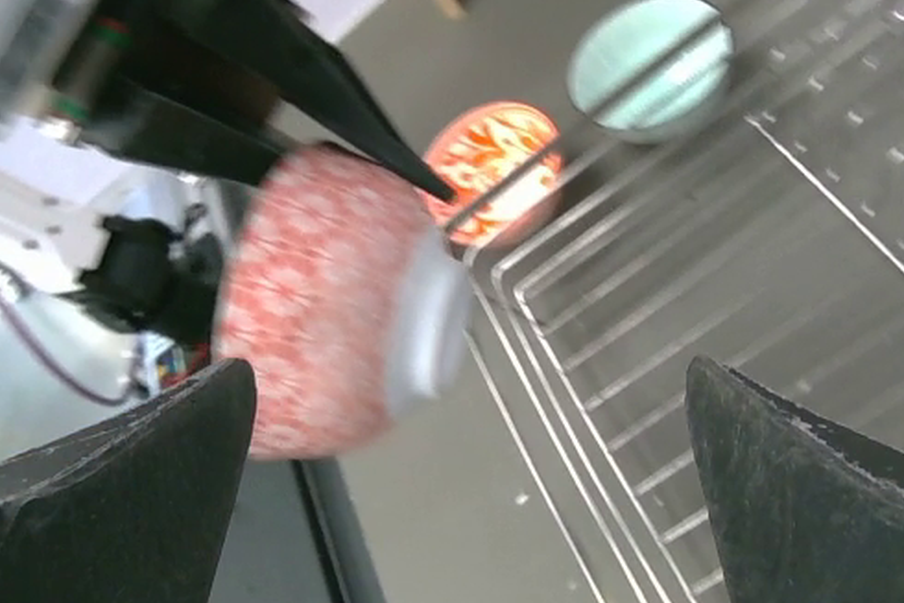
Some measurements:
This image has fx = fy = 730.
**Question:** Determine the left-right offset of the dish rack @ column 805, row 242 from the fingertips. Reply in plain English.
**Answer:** Seen from the wrist camera, the dish rack is offset from the fingertips by 20.1 cm to the right.

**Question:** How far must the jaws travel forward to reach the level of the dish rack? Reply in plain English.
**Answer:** The gripper's remaining advance to be level with the dish rack is 22.0 cm.

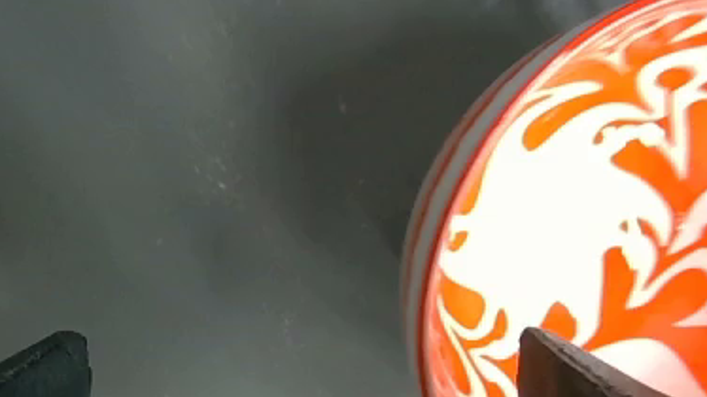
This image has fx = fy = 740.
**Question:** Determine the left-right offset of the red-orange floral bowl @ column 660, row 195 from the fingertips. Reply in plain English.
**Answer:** Seen from the wrist camera, the red-orange floral bowl is offset from the fingertips by 8.9 cm to the right.

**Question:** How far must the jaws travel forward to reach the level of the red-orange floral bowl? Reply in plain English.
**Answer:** The gripper's remaining advance to be level with the red-orange floral bowl is 4.8 cm.

